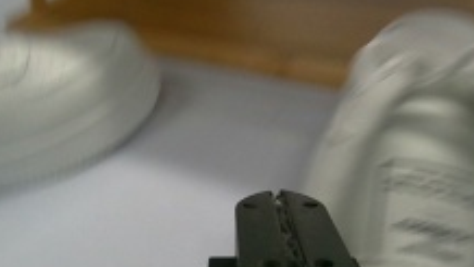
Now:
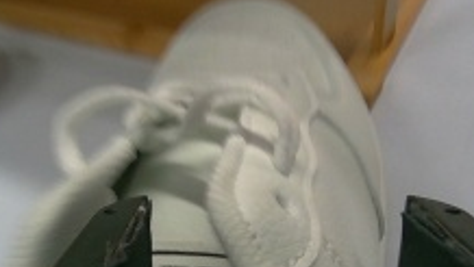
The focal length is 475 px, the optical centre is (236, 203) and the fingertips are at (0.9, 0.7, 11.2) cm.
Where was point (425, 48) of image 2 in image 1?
out of view
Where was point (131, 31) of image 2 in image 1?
[285, 59]
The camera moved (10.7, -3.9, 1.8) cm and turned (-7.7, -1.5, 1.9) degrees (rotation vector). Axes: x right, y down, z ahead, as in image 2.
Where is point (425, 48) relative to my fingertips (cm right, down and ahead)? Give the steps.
Match in image 1: out of view, so can't triangulate
Depth by eye ≈ 26.8 cm
Right of the camera = (x − centre x) × depth / focal length = (425 − 236) × 26.8 / 475 = 10.7 cm
Down from the camera = (y − centre y) × depth / focal length = (48 − 203) × 26.8 / 475 = -8.7 cm
From the fingertips = (right, down, depth) − fingertips = (10.7, -8.7, 26.8) − (0.9, 0.7, 11.2) = (9.8, -9.4, 15.6) cm
Would closing now pinch that exact spot? no
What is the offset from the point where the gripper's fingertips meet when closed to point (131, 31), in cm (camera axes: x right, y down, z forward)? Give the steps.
Match in image 1: (285, 59)
Lens distortion: small
Without the rotation = (285, 59) rotated by (7.7, 1.5, -1.9) degrees = (294, -17)
Disparity in x = 294 − 131 = 163 px
Pixels from centre = 294 − 236 = 58 px
Depth = (focal length × move right − pixels from centre × move ahead) / disparity = (475 × 10.7 − 58 × 1.8) / 163 = (5082.5 − 104.4) / 163 = 4978.1 / 163 = 30.5 cm
Right of the camera = (x − centre x) × depth / focal length = (131 − 236) × 30.5 / 475 = -6.7 cm
Down from the camera = (y − centre y) × depth / focal length = (31 − 203) × 30.5 / 475 = -11.0 cm
From the fingertips = (right, down, depth) − fingertips = (-6.7, -11.0, 30.5) − (0.9, 0.7, 11.2) = (-7.6, -11.7, 19.3) cm
Would closing now pinch that exact spot? no
